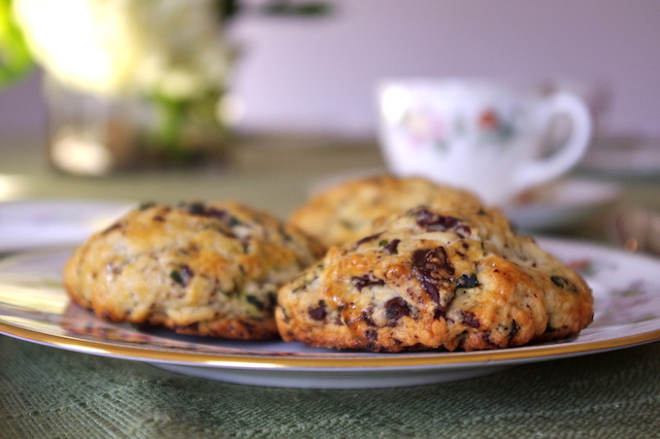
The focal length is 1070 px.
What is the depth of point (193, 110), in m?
0.617
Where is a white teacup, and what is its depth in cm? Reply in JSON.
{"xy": [478, 133], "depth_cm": 49.6}
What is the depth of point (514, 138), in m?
0.499
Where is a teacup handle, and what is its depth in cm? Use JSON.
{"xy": [566, 150], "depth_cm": 50.4}
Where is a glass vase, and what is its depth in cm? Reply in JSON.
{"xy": [131, 132], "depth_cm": 60.9}
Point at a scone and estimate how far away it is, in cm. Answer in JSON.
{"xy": [436, 287], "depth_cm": 30.5}
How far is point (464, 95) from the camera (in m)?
0.492
